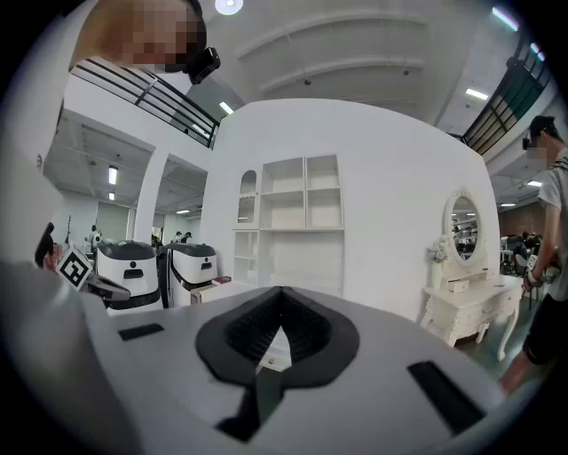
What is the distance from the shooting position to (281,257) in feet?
4.352

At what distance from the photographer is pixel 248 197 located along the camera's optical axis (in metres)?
1.221

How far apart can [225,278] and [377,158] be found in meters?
2.000

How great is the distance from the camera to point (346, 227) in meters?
0.912

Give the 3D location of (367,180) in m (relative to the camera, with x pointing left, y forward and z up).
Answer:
(-0.781, 1.087, 0.388)

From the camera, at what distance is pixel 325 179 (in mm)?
1247

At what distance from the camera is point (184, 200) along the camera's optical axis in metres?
4.249

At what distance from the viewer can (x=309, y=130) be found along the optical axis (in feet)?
4.599

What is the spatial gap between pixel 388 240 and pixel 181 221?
780.7cm

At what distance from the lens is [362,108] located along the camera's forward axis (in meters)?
1.169

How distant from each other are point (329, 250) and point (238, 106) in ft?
16.363

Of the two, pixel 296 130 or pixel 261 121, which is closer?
pixel 296 130

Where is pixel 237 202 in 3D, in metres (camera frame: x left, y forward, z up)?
(0.449, 1.263, 0.203)

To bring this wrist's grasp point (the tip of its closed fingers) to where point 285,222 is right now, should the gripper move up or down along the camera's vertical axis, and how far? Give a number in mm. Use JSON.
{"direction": "up", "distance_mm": 56}

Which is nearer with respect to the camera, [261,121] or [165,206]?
[261,121]

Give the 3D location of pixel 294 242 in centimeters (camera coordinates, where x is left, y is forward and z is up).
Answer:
(-10.7, 129.9, -18.9)

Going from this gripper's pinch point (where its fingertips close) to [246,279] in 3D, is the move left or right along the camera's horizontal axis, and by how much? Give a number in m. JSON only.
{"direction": "left", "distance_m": 0.362}

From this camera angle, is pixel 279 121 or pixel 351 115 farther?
pixel 279 121

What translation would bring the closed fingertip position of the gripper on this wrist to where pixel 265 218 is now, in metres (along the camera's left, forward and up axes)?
(0.159, 1.157, 0.098)

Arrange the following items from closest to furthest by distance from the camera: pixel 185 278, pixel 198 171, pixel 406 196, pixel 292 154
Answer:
pixel 406 196
pixel 185 278
pixel 292 154
pixel 198 171

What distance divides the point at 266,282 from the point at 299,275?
324 mm

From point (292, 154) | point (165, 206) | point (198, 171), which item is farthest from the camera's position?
point (165, 206)

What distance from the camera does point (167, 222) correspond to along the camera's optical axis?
5.569m

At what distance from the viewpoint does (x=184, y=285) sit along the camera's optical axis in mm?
1131

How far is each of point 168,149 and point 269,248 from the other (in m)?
2.095

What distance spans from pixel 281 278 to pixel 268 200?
0.793 metres

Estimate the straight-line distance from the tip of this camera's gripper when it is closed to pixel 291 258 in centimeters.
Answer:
122.0
